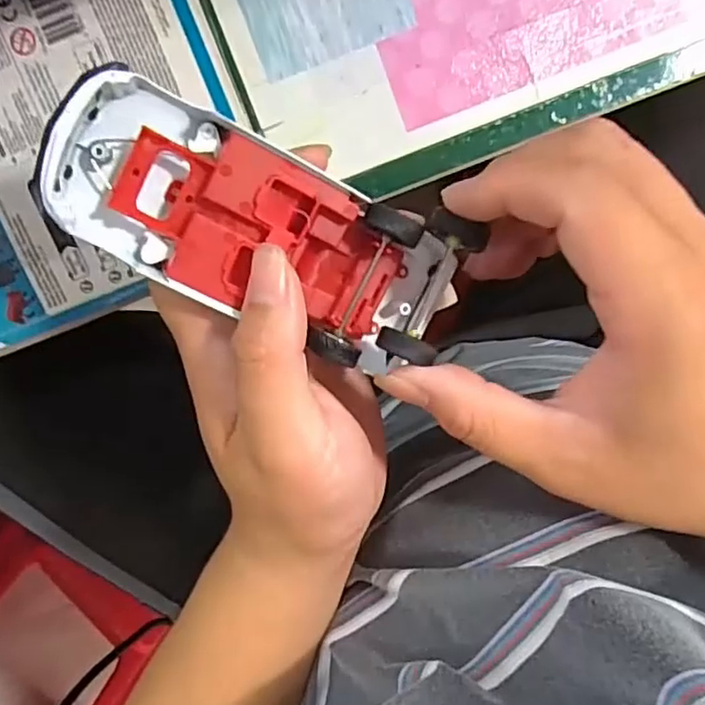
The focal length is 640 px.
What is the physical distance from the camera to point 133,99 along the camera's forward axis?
0.639 ft

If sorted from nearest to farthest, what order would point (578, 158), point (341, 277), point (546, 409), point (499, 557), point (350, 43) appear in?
point (578, 158), point (546, 409), point (341, 277), point (499, 557), point (350, 43)

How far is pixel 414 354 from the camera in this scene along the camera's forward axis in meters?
0.202

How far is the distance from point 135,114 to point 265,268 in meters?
0.064

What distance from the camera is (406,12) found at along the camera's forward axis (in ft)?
0.898

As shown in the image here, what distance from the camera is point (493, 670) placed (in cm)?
22.1

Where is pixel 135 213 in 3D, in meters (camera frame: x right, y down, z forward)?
(-0.066, -0.042, 0.193)

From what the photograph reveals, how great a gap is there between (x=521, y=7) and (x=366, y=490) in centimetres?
21.6

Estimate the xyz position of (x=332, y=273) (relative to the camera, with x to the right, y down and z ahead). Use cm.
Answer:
(-0.7, -2.7, 22.0)

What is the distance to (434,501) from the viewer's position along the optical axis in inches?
10.90

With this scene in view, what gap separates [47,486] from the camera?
0.435m

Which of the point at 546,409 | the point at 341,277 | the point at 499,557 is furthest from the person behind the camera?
the point at 499,557

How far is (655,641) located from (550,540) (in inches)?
2.85

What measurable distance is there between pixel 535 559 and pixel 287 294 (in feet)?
0.465

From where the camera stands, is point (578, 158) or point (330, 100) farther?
point (330, 100)

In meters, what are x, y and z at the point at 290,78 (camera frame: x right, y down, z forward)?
(-0.027, -0.120, 0.279)

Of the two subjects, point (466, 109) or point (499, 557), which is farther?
point (466, 109)

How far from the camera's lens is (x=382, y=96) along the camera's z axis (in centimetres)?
28.1

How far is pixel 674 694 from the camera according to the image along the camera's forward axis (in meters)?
0.162

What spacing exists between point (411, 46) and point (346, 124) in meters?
0.043

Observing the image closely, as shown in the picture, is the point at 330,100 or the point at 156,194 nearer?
the point at 156,194

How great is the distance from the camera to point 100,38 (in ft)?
0.894

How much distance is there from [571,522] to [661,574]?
0.112ft
